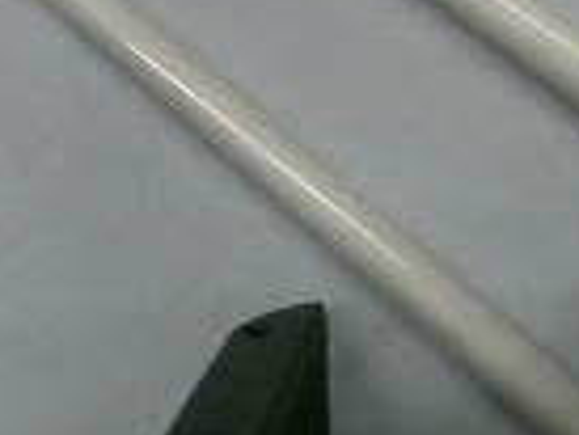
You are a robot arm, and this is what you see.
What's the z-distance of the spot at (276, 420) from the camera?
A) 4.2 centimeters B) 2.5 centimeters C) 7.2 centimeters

C

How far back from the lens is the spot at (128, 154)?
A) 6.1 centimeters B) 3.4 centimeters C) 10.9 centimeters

C

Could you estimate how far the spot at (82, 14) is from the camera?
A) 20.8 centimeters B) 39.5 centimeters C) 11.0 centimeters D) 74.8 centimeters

C

